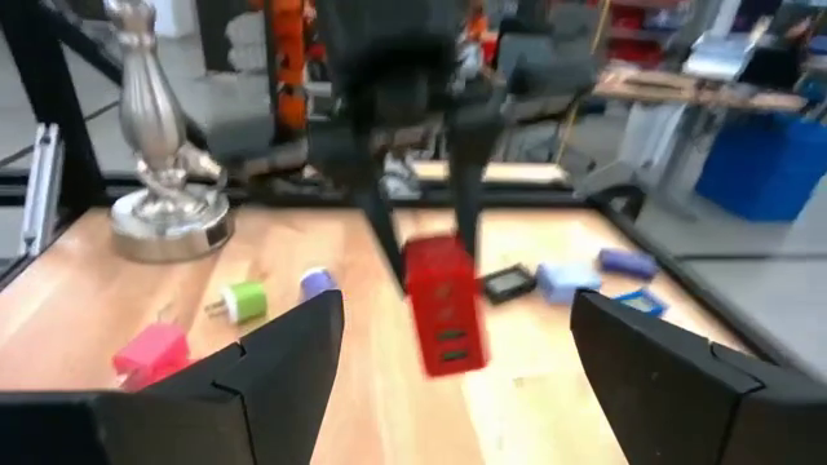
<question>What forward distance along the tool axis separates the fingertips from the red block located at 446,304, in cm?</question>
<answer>Measured along the approach axis, the fingertips are short of the red block located at 446,304 by 5.3cm.</answer>
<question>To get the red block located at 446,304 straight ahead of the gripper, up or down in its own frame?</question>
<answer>In gripper coordinates, the vertical direction toward the red block located at 446,304 is down.</answer>
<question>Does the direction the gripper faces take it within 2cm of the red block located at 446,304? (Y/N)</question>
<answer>N</answer>
